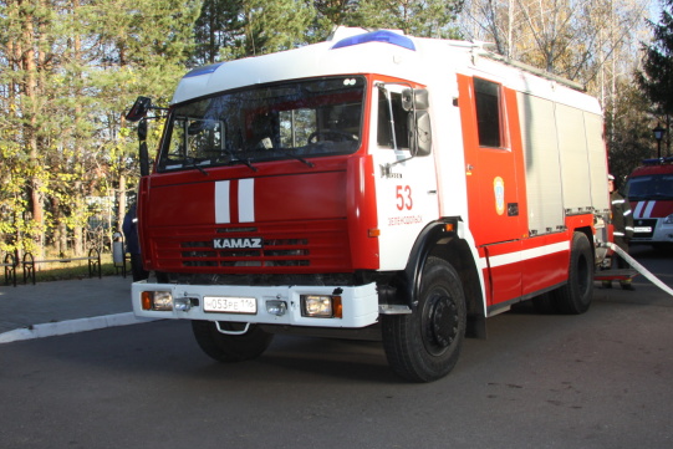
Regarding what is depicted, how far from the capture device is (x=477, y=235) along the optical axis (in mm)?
6967

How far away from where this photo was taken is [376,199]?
5.58 metres

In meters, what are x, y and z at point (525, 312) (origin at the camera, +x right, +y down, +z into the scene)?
(2.53, 1.19, 10.28)

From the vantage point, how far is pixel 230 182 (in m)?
6.02

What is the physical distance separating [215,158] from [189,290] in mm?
1134

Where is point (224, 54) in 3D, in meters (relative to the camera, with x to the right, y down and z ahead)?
(-4.08, -6.19, 27.07)

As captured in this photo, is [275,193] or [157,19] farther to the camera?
[157,19]

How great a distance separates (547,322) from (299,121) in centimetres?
499

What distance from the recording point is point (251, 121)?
631 centimetres

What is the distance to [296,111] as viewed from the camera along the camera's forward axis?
19.9ft

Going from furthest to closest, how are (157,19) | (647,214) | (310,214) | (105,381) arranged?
(157,19)
(647,214)
(105,381)
(310,214)

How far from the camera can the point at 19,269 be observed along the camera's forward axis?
18418 mm

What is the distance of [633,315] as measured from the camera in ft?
32.6

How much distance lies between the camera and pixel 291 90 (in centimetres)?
615

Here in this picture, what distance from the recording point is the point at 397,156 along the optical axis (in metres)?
5.95

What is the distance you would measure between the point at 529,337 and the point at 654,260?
1176cm

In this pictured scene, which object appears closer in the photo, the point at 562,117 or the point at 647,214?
the point at 562,117

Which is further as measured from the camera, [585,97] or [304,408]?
[585,97]

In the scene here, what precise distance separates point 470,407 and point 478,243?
1.72 metres

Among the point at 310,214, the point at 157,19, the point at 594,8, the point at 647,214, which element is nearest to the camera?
the point at 310,214

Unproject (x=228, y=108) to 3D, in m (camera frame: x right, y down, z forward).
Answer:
(-0.94, -1.01, 6.48)

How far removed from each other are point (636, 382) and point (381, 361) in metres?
2.27

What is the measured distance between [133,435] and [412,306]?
227cm
